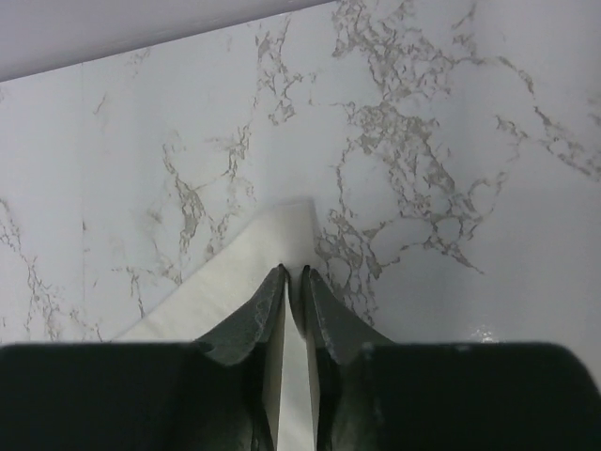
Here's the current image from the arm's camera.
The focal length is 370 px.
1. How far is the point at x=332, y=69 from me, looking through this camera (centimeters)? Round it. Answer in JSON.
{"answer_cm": 15}
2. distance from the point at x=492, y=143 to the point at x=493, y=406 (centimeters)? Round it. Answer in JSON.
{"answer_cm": 12}
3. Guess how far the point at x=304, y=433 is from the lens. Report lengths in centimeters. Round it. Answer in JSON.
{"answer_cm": 15}
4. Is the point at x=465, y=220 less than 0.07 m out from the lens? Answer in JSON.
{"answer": false}
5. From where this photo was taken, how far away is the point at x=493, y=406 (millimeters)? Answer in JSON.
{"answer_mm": 31}
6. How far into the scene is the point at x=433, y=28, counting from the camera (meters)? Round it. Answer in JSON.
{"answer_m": 0.14}
